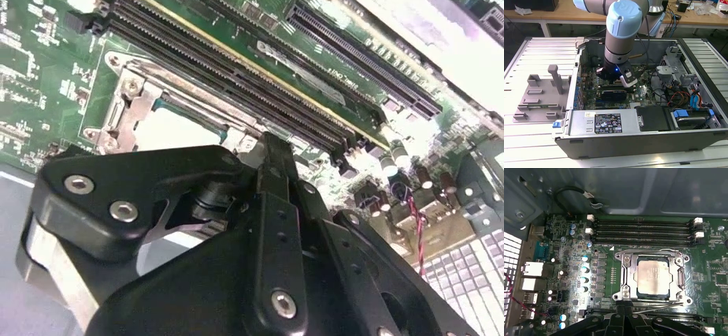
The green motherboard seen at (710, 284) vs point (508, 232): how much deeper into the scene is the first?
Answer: That's about 3.4 cm.
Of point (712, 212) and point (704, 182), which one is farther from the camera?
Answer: That would be point (712, 212).
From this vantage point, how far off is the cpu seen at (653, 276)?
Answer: 18.1 cm from the camera.
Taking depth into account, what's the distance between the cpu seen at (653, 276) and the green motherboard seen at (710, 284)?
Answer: Approximately 7.9 cm.
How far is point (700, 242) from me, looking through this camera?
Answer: 17.9 cm or so.
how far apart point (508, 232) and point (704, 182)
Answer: roughly 21.5 cm
